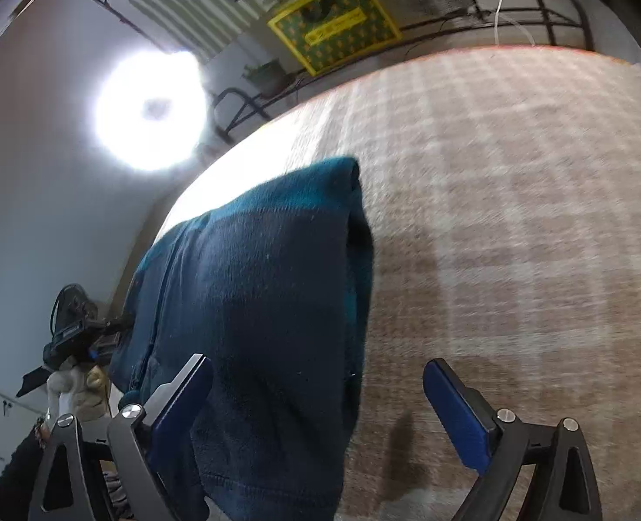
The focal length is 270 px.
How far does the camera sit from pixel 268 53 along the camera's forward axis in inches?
31.46

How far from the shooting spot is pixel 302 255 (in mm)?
128

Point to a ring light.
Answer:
(150, 110)

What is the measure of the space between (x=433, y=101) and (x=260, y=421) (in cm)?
32.0

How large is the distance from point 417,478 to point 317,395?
0.237ft

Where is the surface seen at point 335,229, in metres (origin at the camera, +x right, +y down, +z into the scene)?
(0.008, -0.015, 0.133)

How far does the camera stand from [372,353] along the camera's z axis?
14.9 centimetres

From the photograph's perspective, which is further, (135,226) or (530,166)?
(135,226)

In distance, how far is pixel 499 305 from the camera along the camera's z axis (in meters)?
0.12

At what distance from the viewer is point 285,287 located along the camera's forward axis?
122 millimetres

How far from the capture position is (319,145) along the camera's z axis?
317 millimetres

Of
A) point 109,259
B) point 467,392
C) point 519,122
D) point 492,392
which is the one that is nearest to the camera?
point 467,392

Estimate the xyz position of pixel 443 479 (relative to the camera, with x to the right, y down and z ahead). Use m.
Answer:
(0.061, 0.106, 0.087)

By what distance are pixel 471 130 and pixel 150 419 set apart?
28.2cm

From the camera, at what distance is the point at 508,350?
0.348 feet

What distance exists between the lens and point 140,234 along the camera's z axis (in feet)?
7.20

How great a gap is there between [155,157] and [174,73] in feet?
0.79

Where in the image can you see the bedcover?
[508,238]

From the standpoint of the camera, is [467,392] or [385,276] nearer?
[467,392]
